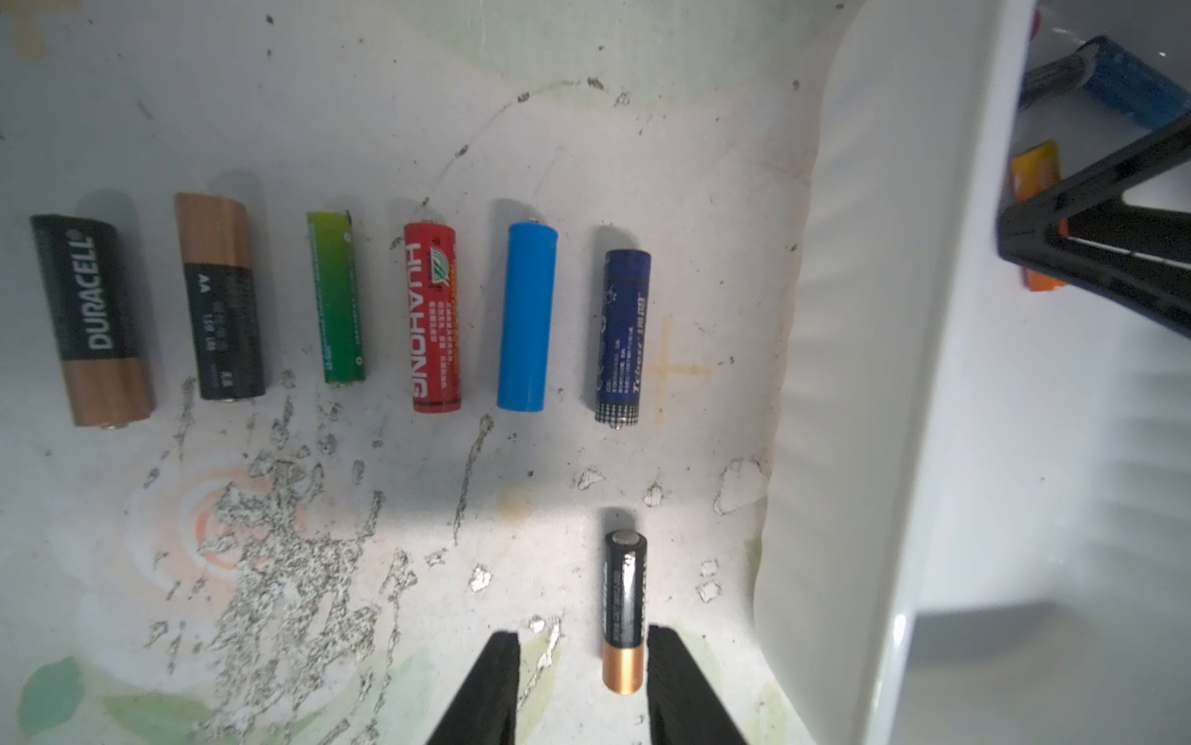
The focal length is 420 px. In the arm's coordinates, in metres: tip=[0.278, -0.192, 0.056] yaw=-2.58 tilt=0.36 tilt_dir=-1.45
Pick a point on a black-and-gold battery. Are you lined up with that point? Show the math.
Black-and-gold battery: pixel (622, 541)
Going straight down, the gripper lands at: (563, 536)
Offset right in the image ~ 0.018 m
Offset up in the image ~ 0.002 m
Image right, in the arm's axes = (cos(yaw), sin(yaw)) = (cos(-2.58), sin(-2.58)) = (-0.846, -0.533)
Image up, in the arm's axes = (-sin(yaw), cos(yaw)) = (0.533, -0.846)
Move = offset right * image right + offset up * image up = 0.018 * (-0.846, -0.533) + 0.002 * (0.533, -0.846) = (-0.014, -0.011) m
New position = tip + move = (0.278, -0.192) + (-0.014, -0.011) = (0.264, -0.203) m
Length of the move = sqrt((-0.014)**2 + (-0.011)**2) = 0.018 m
Lined up (within 0.02 m)? 0.018 < 0.02, so yes
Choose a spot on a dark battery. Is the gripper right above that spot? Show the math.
Dark battery: pixel (626, 262)
Going straight down, the gripper lands at: (563, 536)
Offset right in the image ~ 0.018 m
Offset up in the image ~ 0.081 m
Image right, in the arm's axes = (cos(yaw), sin(yaw)) = (cos(-2.58), sin(-2.58)) = (-0.846, -0.533)
Image up, in the arm's axes = (-sin(yaw), cos(yaw)) = (0.533, -0.846)
Move = offset right * image right + offset up * image up = 0.018 * (-0.846, -0.533) + 0.081 * (0.533, -0.846) = (0.028, -0.078) m
New position = tip + move = (0.278, -0.192) + (0.028, -0.078) = (0.306, -0.270) m
Length of the move = sqrt(0.028**2 + (-0.078)**2) = 0.083 m
Lined up (within 0.02 m)? 0.083 >= 0.02, so no
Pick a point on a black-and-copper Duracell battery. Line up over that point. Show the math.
Black-and-copper Duracell battery: pixel (213, 218)
Going straight down, the gripper lands at: (563, 536)
Offset right in the image ~ -0.086 m
Offset up in the image ~ 0.090 m
Image right, in the arm's axes = (cos(yaw), sin(yaw)) = (cos(-2.58), sin(-2.58)) = (-0.846, -0.533)
Image up, in the arm's axes = (-sin(yaw), cos(yaw)) = (0.533, -0.846)
Move = offset right * image right + offset up * image up = -0.086 * (-0.846, -0.533) + 0.090 * (0.533, -0.846) = (0.121, -0.030) m
New position = tip + move = (0.278, -0.192) + (0.121, -0.030) = (0.399, -0.222) m
Length of the move = sqrt(0.121**2 + (-0.030)**2) = 0.125 m
Lined up to begin with (within 0.02 m)? 0.125 >= 0.02, so no
